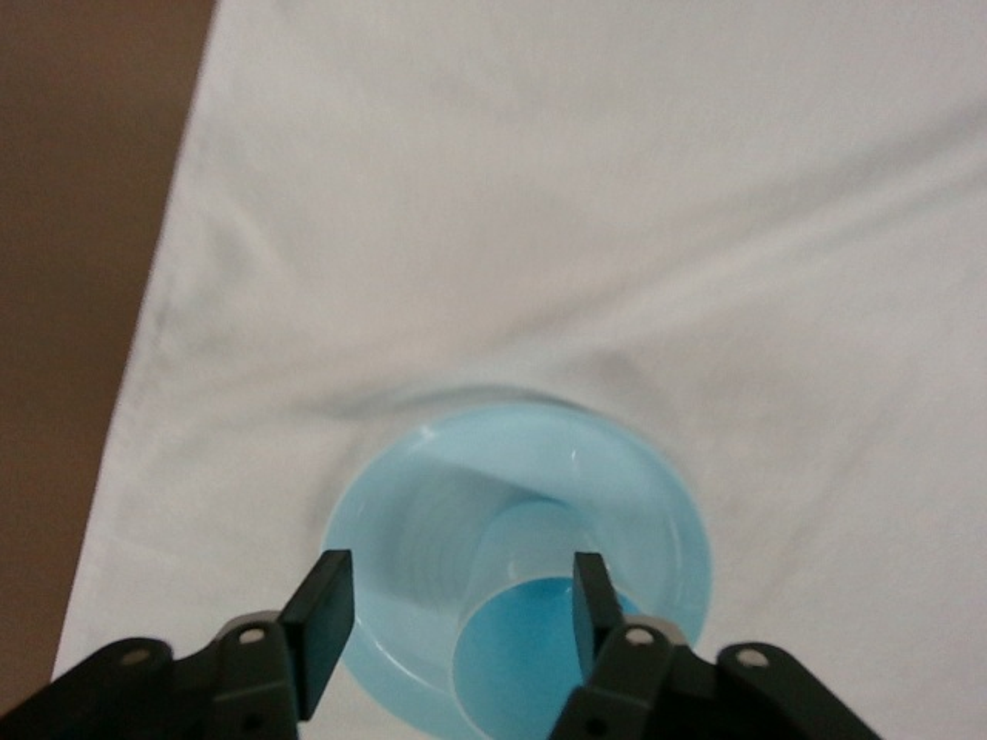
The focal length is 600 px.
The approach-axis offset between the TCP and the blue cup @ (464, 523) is 0.113 metres.
